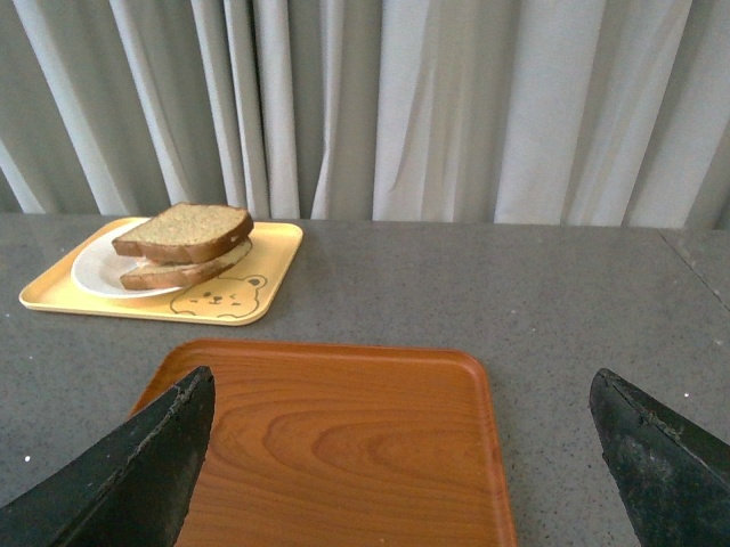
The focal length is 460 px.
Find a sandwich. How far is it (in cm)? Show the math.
Position in the image: (188, 244)
Edges: (132, 256), (251, 230)
Size in the image = sqrt((251 - 132)^2 + (256 - 230)^2) = 122 px
True size: about 14.0 cm
Distance from the camera = focal length * true size / size in the image = 460 * 14.0 / 122 = 52.8 cm
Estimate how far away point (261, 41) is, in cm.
56.6
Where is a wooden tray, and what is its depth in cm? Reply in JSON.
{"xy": [343, 445], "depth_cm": 36.7}
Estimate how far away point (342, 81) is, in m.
0.591
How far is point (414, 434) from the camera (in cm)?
37.4
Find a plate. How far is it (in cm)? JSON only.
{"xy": [97, 268], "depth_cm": 57.0}
